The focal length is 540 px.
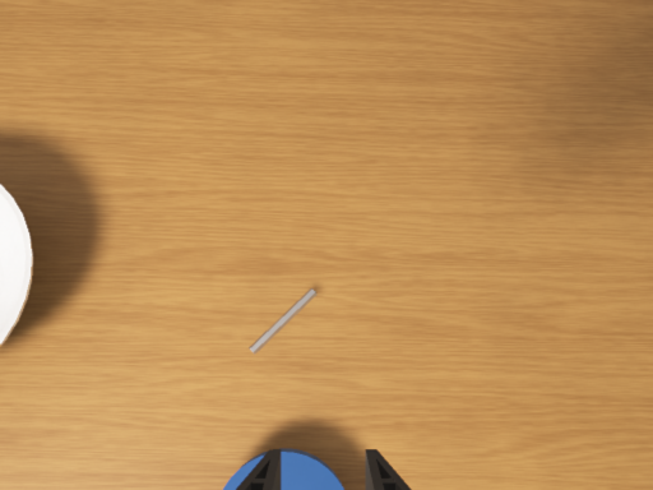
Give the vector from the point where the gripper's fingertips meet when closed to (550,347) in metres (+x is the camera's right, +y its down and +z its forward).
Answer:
(0.128, 0.002, 0.173)

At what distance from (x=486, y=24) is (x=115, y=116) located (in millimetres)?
250

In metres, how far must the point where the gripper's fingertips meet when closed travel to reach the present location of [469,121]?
0.266

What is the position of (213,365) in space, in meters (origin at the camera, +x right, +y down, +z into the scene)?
(-0.062, 0.066, 0.297)

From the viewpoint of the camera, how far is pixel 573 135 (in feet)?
1.124

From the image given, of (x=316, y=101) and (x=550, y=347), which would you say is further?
(x=316, y=101)

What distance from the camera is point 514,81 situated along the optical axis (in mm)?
352

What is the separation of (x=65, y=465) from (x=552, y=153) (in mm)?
332

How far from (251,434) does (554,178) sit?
23.5 centimetres

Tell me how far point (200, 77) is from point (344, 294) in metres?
0.167

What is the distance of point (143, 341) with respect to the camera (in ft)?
0.981

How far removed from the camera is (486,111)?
34.5cm

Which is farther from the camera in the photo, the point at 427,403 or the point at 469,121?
the point at 469,121

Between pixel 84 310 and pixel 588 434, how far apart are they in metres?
0.286

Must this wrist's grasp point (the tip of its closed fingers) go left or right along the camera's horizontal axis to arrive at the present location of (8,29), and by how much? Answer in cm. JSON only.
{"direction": "left", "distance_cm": 20.5}

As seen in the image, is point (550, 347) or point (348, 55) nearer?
point (550, 347)

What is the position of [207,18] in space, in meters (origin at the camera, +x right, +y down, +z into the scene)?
(-0.079, -0.150, 0.357)

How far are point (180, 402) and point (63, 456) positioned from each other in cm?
6.5

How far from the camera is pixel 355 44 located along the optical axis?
0.355 m

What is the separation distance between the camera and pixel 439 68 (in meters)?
0.353

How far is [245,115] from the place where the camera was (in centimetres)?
33.8

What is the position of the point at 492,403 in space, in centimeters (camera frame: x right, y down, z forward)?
(9.1, 8.7, 29.7)

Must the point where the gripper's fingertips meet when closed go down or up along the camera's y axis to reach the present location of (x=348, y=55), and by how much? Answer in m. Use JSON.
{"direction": "up", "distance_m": 0.180}

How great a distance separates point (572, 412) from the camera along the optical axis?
11.69 inches

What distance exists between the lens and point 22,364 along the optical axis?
294 millimetres
